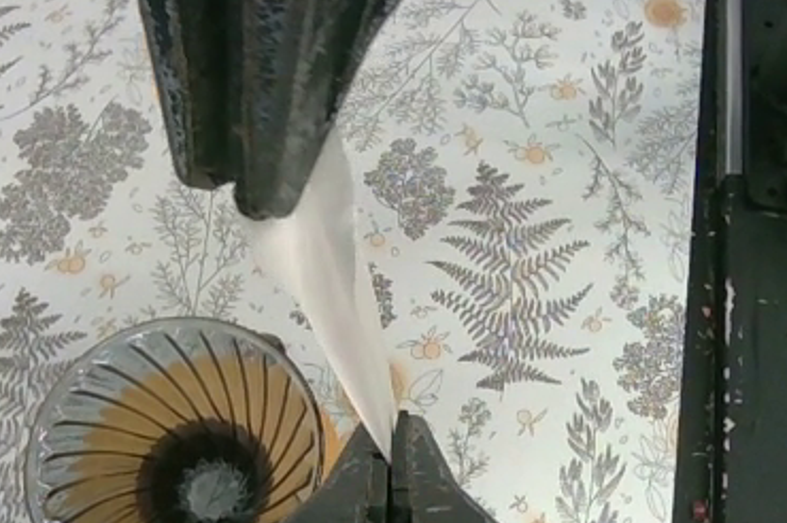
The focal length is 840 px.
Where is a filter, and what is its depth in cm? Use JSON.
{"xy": [179, 436], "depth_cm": 36.7}
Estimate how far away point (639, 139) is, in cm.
55.7
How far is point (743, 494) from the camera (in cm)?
46.2
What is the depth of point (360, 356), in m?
0.132
